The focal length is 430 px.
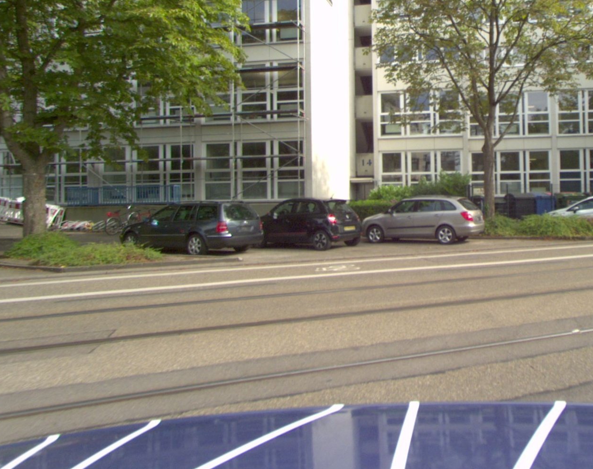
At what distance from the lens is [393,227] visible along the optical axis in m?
13.6

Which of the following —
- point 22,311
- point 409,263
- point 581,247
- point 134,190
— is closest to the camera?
point 22,311

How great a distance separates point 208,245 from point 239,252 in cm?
147

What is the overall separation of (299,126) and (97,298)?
12.9 meters

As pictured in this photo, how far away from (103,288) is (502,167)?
1074 inches

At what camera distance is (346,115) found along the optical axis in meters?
25.1

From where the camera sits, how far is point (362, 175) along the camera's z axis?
27.2m

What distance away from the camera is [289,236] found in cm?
1339

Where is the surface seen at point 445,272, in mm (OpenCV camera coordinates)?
(3797, 994, 10544)

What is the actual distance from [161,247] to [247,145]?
449 inches

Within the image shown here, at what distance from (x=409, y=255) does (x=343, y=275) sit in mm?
3624

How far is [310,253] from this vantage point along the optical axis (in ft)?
43.3

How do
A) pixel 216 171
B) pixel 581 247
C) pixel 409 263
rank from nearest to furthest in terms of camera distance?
1. pixel 409 263
2. pixel 581 247
3. pixel 216 171

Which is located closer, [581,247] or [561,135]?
[581,247]

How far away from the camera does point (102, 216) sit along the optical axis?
22416 millimetres

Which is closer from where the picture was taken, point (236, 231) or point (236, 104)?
point (236, 231)

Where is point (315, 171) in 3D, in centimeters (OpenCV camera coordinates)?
(103, -293, 2047)

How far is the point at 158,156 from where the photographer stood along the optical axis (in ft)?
75.9

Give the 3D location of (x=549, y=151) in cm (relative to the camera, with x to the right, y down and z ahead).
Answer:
(1544, -496, 2329)

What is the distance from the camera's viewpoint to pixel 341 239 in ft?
41.5

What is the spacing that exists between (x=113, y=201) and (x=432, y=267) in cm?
1599

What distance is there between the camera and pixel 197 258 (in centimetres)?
1211

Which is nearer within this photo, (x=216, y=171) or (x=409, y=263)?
(x=409, y=263)
